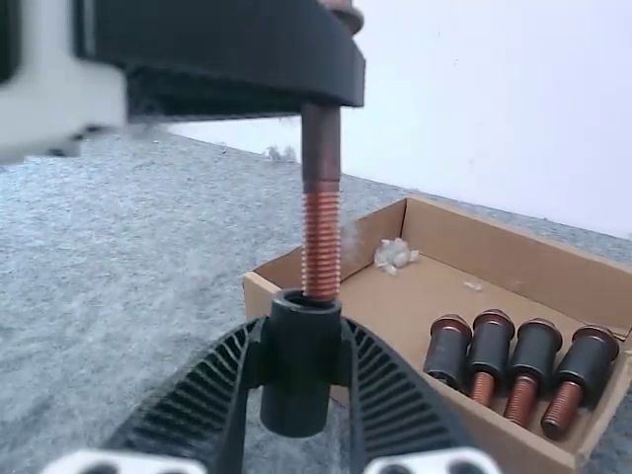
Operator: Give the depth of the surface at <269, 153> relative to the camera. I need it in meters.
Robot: approximately 0.556 meters
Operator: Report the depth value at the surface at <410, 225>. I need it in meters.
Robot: approximately 0.329 meters
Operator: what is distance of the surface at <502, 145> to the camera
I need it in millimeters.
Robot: approximately 408 millimeters
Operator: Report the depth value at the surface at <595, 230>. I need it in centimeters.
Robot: approximately 39.1 centimeters
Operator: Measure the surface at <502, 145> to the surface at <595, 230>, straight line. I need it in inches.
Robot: approximately 4.3 inches
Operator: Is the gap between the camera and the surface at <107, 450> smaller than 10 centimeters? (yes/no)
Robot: yes
